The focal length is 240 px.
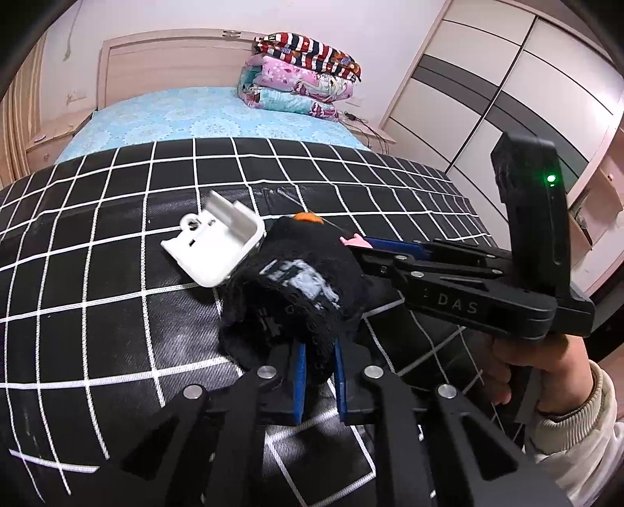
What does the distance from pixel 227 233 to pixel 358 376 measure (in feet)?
0.41

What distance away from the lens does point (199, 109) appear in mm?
901

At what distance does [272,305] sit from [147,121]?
1181mm

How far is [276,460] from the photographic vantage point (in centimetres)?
9.5

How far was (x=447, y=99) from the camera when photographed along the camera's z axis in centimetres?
137.4

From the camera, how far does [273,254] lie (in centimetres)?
11.7

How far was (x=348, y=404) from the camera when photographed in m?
0.07

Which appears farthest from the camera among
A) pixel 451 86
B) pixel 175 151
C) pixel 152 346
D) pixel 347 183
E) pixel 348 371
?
pixel 451 86

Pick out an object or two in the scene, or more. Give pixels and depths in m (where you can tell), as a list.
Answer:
- black knit cloth [296,288]: 0.101 m
- pig [356,242]
- black grid mat [97,296]
- white plastic bracket [218,245]: 0.145 m

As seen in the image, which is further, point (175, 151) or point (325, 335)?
point (175, 151)

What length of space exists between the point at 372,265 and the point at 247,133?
96.0cm

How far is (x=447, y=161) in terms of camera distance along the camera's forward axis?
1.56 m

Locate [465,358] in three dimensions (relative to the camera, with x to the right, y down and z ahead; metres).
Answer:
(0.138, 0.086, 0.183)

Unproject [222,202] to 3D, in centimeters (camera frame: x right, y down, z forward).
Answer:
(-6.7, -4.5, 15.3)

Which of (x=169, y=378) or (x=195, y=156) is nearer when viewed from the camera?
(x=169, y=378)

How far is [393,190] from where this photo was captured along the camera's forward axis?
0.31 metres

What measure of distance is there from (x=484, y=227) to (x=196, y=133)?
98.8cm

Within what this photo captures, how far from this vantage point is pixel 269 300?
0.10 metres
